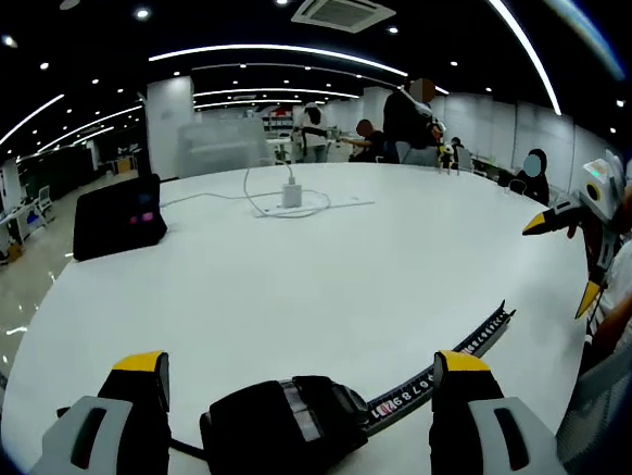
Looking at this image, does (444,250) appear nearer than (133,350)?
No

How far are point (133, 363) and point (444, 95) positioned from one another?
7367 millimetres

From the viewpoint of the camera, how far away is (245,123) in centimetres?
105.6

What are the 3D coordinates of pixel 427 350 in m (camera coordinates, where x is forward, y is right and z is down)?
(0.192, 0.114, 0.112)

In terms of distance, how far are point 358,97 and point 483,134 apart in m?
3.621

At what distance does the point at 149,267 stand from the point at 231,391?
0.259 metres

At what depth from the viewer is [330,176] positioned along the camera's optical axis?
863 millimetres

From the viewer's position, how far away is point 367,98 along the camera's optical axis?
5.593 metres

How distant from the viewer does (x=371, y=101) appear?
552.2cm

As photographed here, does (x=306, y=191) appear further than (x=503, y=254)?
Yes

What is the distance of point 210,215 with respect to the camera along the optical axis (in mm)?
490

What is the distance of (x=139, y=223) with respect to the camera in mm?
347

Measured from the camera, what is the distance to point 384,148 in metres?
1.538

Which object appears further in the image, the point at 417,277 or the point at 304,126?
the point at 304,126

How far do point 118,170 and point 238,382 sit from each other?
593.8 cm

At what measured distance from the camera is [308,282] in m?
0.290

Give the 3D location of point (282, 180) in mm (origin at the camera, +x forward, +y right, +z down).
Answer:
(778, -114, -197)
